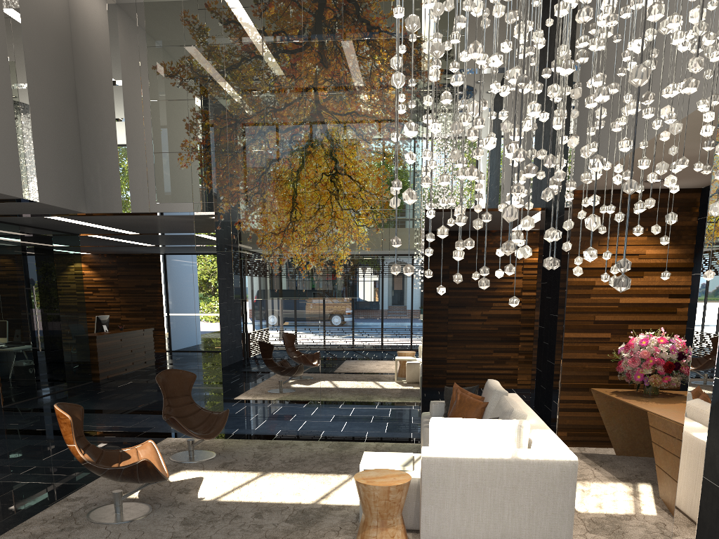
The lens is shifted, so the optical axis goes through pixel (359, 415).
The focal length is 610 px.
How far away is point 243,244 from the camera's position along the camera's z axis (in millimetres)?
7256

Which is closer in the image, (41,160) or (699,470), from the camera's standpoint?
(699,470)

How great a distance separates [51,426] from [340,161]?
5.04m

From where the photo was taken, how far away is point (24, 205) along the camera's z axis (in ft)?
24.8

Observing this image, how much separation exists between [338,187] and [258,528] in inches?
170

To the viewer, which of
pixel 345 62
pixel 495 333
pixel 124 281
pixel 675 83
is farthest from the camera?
pixel 124 281

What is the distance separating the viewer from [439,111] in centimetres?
761

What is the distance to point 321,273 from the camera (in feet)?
23.8

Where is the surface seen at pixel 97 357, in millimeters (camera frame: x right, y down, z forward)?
(-5213, -1143, 12068)

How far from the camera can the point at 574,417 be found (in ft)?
22.5

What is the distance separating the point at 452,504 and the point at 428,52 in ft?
9.26

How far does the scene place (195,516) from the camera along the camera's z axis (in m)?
4.79

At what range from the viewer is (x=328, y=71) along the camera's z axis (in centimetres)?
679

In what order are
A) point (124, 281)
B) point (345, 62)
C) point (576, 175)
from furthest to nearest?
1. point (124, 281)
2. point (345, 62)
3. point (576, 175)

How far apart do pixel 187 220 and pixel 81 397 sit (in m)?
3.55

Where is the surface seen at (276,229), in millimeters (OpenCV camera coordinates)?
(-979, -2205, 7184)

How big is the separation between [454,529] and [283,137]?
5.11m

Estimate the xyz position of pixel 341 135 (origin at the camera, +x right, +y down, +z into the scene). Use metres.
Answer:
(-0.20, -3.19, 6.91)

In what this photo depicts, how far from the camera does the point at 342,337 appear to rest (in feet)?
27.2

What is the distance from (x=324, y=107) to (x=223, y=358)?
138 inches

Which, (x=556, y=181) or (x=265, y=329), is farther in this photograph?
(x=265, y=329)

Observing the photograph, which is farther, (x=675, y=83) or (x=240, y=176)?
(x=240, y=176)

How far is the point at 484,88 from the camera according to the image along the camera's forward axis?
7.51m
